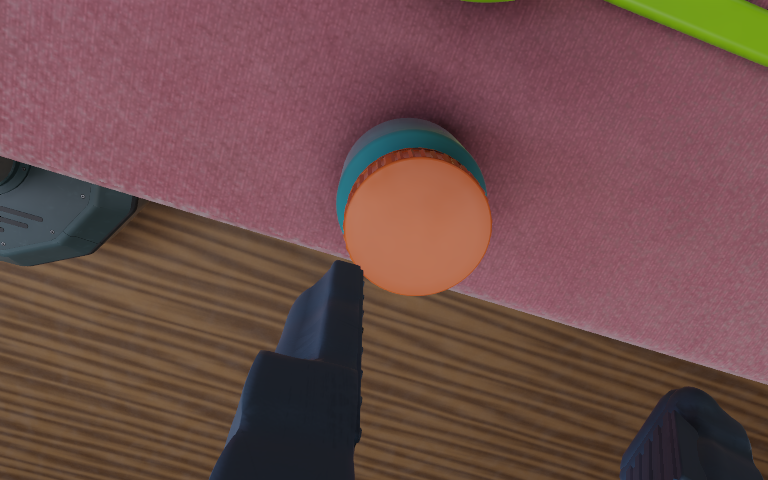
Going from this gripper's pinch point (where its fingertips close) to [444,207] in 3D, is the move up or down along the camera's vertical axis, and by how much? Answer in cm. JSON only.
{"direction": "up", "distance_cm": 3.8}

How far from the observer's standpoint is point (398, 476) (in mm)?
1429

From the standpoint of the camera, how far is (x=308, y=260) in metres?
1.161

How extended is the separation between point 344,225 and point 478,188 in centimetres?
6.5

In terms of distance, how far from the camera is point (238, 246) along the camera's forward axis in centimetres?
114.3

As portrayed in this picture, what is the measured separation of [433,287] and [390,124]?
10.0 cm

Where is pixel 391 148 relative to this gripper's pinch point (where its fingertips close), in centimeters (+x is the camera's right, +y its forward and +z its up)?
(1.4, 9.4, 6.9)

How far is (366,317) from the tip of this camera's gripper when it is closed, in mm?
1090

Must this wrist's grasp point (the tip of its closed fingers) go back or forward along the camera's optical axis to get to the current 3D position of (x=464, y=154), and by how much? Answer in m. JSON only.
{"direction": "forward", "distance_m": 0.101}

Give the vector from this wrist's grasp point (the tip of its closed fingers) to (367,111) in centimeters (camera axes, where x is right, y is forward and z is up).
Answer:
(0.0, 14.7, 10.2)

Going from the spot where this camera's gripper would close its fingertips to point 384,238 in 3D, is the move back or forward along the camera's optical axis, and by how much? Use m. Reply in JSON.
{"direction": "forward", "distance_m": 0.080}

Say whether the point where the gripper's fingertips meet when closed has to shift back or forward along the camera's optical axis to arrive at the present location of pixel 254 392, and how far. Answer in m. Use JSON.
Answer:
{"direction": "back", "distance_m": 0.070}

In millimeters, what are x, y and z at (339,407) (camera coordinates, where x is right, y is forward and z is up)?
(-8, 82, -29)

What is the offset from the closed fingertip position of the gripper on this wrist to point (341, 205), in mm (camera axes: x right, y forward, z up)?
(-13, 108, 41)

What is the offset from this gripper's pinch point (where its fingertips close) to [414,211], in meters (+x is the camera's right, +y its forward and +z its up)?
(0.025, 0.075, 0.036)

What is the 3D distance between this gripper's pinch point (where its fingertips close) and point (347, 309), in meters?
0.033

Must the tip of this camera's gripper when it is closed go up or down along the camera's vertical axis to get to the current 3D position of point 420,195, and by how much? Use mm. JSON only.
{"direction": "up", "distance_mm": 43}

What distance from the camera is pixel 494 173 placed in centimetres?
31.2

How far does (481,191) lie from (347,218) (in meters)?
0.064

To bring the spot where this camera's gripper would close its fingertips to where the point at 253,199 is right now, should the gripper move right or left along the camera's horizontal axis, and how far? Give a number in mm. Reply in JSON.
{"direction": "left", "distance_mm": 76}
